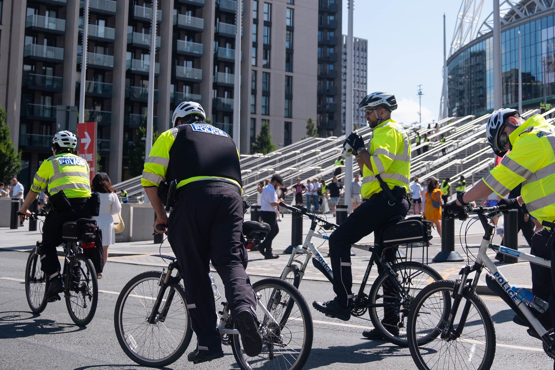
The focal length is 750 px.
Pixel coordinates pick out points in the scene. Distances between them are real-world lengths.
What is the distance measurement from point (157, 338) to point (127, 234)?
1655 centimetres

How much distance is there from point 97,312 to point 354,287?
3.00 metres

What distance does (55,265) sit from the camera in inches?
305

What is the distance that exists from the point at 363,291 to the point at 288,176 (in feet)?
117

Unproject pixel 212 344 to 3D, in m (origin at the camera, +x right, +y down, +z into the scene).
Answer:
(-0.38, 0.99, 4.96)

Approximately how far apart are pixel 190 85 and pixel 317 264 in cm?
6498

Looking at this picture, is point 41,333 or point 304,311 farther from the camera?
point 41,333

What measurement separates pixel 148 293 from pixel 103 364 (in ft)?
2.14

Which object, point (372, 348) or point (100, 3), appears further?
point (100, 3)

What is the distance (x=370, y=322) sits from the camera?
7370mm

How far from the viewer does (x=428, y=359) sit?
489cm

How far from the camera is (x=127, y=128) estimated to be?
2608 inches

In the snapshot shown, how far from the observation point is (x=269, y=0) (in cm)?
7357

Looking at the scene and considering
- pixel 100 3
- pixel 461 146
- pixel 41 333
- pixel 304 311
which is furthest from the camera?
pixel 100 3

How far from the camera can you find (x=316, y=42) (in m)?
76.9

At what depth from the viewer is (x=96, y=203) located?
7851 mm

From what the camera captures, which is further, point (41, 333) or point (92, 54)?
point (92, 54)

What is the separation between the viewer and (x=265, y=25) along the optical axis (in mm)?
73419

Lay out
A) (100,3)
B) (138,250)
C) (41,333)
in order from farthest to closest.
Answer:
(100,3) > (138,250) > (41,333)

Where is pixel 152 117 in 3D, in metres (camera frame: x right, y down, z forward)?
(-8.28, -4.62, 53.03)

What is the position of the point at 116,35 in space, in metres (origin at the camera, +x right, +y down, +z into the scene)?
(-13.10, -12.40, 64.39)

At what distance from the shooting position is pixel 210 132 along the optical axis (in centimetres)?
508

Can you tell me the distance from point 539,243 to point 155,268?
654 centimetres
